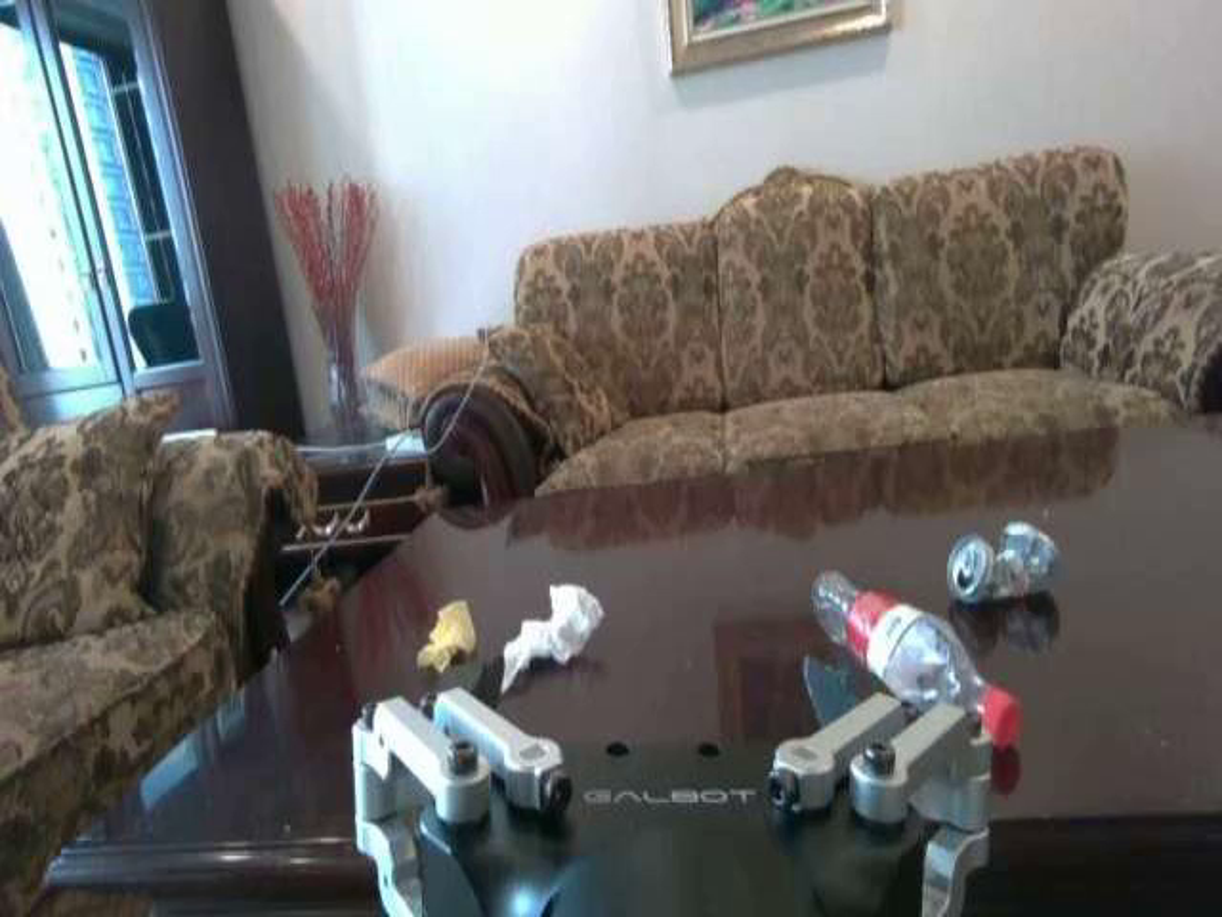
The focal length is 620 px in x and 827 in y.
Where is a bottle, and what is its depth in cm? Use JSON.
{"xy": [909, 648], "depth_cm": 52.1}
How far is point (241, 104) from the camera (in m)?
2.56
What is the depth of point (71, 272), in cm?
241.4
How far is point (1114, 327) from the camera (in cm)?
172.8
